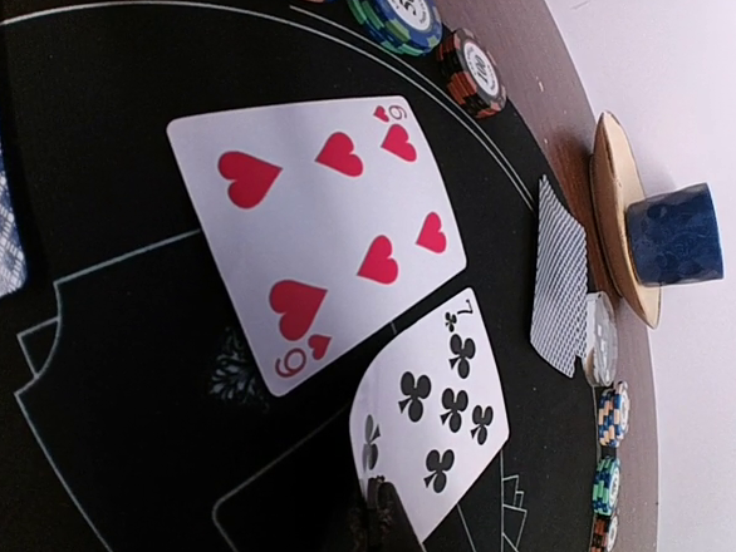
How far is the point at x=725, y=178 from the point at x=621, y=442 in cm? 28.3 cm
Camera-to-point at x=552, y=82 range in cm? 28.9 cm
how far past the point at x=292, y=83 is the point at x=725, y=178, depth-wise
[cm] 22.0 cm
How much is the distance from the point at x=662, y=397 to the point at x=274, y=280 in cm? 55.1 cm
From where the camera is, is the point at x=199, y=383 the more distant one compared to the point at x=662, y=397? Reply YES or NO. NO
